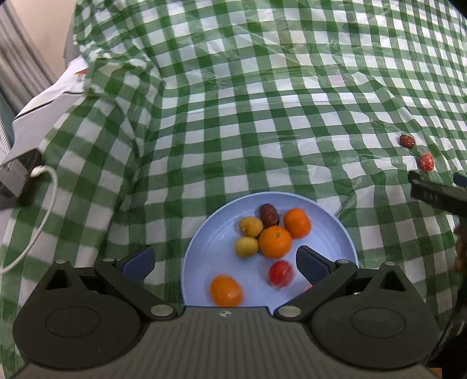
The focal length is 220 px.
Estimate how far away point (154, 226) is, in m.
0.291
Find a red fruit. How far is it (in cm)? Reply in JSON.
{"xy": [280, 273], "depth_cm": 21.1}
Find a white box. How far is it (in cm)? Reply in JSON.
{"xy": [52, 108], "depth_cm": 24.4}
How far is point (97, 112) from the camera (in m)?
0.271
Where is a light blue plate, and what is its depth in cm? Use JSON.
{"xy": [330, 222], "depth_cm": 23.9}
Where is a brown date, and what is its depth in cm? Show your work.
Pixel: (269, 215)
Endpoints: (259, 218), (277, 213)
Size in pixels = √((277 − 259)² + (218 − 213)²) = 19 px
Physical size ≈ 2.4 cm
Depth = focal length × physical size / size in pixels = 220 × 2.4 / 19 = 27.8 cm
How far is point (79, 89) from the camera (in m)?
0.272
